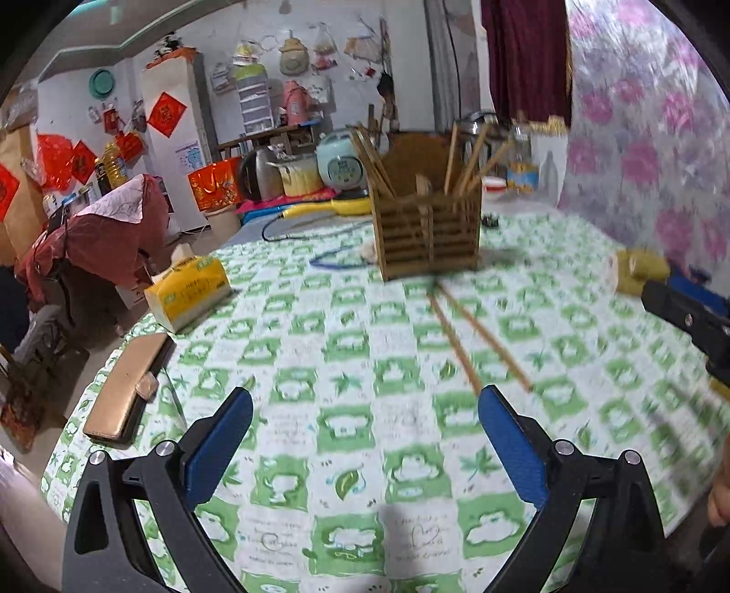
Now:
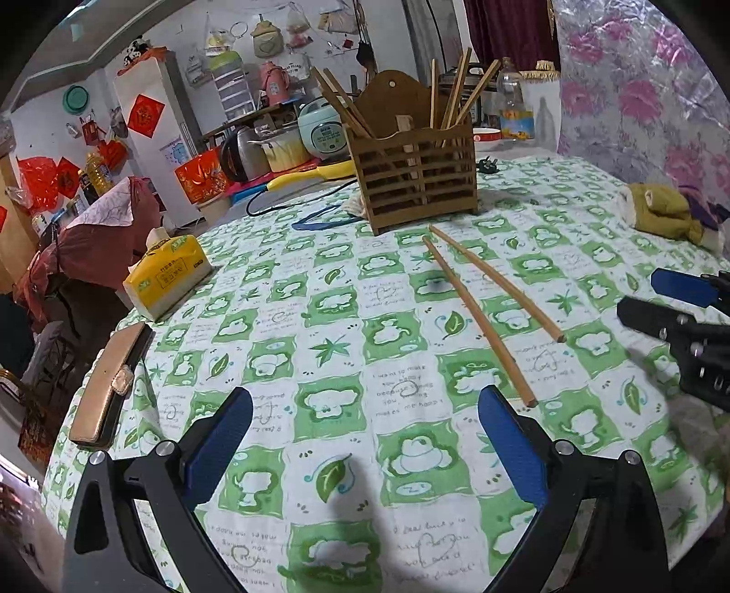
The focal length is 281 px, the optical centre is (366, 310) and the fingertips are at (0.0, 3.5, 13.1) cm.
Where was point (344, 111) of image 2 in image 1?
[371, 165]
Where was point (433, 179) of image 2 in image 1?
[440, 239]
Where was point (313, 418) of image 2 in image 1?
[333, 436]
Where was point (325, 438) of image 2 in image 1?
[342, 451]
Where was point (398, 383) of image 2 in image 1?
[400, 414]
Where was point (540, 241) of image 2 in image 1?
[526, 303]
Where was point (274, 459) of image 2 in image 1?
[300, 466]
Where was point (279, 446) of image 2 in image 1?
[304, 456]
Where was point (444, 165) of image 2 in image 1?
[452, 226]
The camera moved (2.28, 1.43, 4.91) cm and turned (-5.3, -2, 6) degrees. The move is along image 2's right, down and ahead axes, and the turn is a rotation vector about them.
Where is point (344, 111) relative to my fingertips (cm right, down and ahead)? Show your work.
Same point in image 1: (371, 165)
Lens distortion: too large to triangulate
Depth by eye ≈ 22.9 cm
Right of the camera ≈ -2.2 cm
Down from the camera ≈ -20.0 cm
Offset = (right, down, depth) - fingertips = (-2.2, -20.0, 22.9) - (0.0, 3.5, 13.1) = (-2.2, -23.5, 9.8) cm
Between the fingers? no
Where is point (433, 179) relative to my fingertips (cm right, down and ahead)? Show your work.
Same point in image 1: (440, 239)
Lens distortion: too large to triangulate
Depth by eye ≈ 29.5 cm
Right of the camera ≈ 7.7 cm
Down from the camera ≈ -15.2 cm
Offset = (right, down, depth) - fingertips = (7.7, -15.2, 29.5) - (0.0, 3.5, 13.1) = (7.7, -18.7, 16.4) cm
Between the fingers? no
